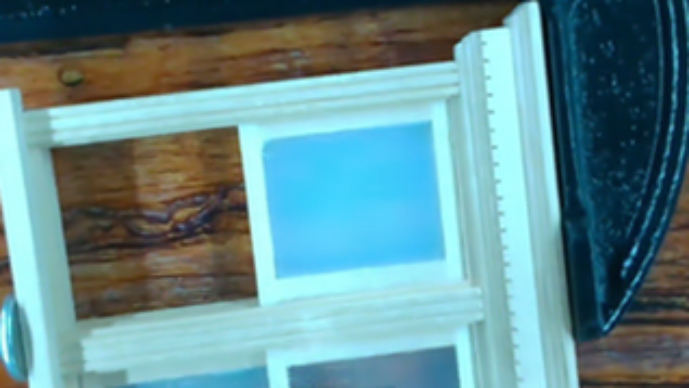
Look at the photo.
In the real scene, pixel (x=230, y=311) and pixel (x=573, y=209) are separated by 3.9 inches, point to point.
The 3D distance between pixel (x=29, y=196) and pixel (x=315, y=76) comes to 3.3 inches.
As far as I can tell, pixel (x=573, y=209) is 10.4 inches from the camera.
A string stretched from pixel (x=466, y=14) to pixel (x=430, y=330) would measure 3.6 inches.
